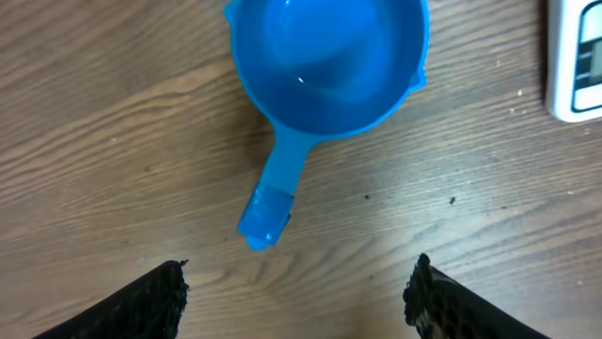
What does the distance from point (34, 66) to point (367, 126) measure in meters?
0.233

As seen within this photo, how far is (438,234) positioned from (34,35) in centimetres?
31.1

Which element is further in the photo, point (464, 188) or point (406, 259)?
point (406, 259)

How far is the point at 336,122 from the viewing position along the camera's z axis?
0.161 metres

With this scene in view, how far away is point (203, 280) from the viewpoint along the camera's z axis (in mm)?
286

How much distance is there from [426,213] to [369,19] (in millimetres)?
136

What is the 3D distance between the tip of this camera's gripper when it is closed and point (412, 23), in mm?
118

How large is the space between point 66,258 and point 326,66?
315 mm

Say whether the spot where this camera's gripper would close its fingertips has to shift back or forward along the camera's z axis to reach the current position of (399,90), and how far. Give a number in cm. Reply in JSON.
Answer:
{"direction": "forward", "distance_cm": 4.9}

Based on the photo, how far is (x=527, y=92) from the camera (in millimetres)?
173

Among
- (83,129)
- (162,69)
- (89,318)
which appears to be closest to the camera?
(89,318)

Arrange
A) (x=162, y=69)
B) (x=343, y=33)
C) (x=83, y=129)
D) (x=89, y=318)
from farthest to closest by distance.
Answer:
(x=83, y=129), (x=162, y=69), (x=343, y=33), (x=89, y=318)

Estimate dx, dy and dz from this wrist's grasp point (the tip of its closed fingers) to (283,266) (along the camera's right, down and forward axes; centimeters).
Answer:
(-1.5, 5.0, 16.8)

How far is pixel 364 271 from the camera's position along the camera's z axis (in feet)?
0.828

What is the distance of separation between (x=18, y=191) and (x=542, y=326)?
1.526 ft

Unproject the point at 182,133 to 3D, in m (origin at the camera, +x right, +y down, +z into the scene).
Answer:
(-0.086, -0.026, 0.218)

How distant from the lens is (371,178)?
0.212 meters

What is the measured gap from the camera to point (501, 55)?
0.547 ft

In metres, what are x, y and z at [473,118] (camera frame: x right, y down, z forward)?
(0.104, -0.032, 0.184)

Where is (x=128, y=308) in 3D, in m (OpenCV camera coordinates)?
(-0.038, 0.031, 0.067)

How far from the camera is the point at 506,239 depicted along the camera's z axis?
0.718 feet

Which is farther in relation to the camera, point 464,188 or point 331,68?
point 464,188

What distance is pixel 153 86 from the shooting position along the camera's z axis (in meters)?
0.205

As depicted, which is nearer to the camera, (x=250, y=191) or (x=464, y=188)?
(x=464, y=188)

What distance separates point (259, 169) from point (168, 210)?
3.61 inches

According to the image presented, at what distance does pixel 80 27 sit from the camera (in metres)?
0.194

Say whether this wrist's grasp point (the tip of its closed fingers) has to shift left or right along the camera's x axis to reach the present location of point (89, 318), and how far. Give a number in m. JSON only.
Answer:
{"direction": "left", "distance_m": 0.041}
